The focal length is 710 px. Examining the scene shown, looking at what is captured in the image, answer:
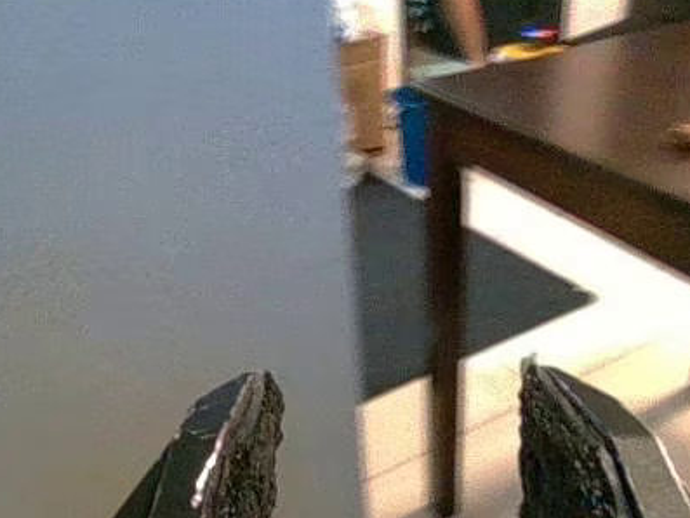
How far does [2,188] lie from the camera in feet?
1.238

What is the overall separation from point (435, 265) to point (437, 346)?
0.109m

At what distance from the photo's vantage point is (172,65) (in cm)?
39.4

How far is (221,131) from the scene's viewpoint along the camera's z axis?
16.58 inches

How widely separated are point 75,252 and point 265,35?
166 mm

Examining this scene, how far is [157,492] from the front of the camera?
3.08 inches

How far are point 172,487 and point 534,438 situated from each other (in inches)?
1.99

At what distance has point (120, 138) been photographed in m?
0.396

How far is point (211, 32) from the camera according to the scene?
1.302 ft

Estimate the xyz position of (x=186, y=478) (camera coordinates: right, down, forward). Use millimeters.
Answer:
(-18, 25, 80)

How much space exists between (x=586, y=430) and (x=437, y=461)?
3.022 ft

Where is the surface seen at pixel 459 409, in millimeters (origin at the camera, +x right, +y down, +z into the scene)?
(150, 198, 926)

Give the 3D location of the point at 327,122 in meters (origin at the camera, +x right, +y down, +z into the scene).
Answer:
(-0.011, -0.085, 0.451)

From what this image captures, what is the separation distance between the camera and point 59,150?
1.257 feet

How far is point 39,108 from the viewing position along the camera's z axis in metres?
0.371

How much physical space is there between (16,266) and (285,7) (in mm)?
212

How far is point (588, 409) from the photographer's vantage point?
91 mm
